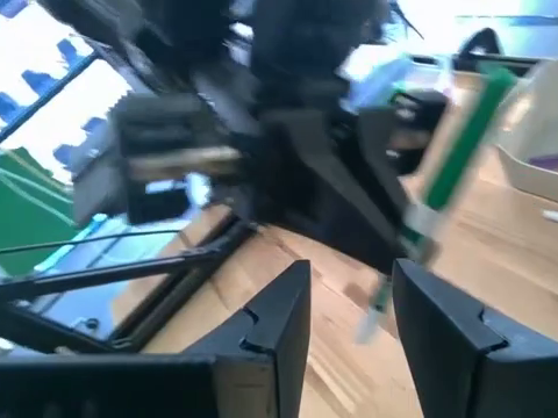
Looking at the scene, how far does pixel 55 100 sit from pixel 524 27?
122.49 inches

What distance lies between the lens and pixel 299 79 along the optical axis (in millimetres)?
184

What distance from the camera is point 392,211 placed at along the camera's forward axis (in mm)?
152

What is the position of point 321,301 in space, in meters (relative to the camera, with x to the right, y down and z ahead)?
(0.056, 0.119, 0.484)

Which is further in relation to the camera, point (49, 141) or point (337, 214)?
point (49, 141)

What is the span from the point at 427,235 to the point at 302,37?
0.106 metres

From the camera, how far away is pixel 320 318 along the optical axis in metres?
0.469

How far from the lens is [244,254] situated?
0.629m

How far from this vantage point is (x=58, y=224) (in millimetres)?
3143

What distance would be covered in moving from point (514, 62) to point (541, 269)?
13.46 inches

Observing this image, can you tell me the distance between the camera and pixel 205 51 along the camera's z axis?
224 millimetres

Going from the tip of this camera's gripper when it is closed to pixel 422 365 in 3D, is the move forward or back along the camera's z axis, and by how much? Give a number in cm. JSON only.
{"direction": "back", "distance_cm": 2.7}

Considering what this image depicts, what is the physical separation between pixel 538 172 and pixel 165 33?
365mm

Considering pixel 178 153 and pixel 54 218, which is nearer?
pixel 178 153

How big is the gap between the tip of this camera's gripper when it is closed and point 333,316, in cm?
37.4

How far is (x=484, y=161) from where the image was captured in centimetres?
46.5

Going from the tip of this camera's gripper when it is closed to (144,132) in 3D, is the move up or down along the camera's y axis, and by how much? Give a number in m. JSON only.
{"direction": "up", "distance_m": 0.048}

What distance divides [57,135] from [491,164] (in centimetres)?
319.6

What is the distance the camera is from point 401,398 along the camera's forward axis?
358 mm

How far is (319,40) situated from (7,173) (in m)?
3.372

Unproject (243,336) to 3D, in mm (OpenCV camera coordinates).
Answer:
(-6, 21, 64)

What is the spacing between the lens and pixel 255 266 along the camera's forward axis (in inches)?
23.55

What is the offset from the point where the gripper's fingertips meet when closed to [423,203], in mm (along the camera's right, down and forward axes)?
(27, -20, 17)

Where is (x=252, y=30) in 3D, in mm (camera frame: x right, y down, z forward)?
(-12, -86, 184)

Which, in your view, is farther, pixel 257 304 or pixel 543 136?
pixel 543 136

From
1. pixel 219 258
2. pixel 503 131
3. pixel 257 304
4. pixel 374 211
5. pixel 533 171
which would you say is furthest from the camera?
pixel 219 258

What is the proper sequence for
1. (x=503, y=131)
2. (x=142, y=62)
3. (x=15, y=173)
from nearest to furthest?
(x=142, y=62) → (x=503, y=131) → (x=15, y=173)
